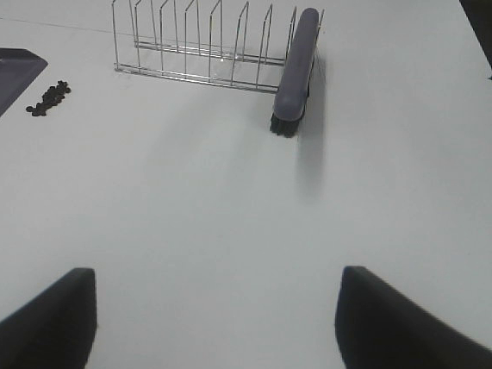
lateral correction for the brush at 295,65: right
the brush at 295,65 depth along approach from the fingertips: 0.432 metres
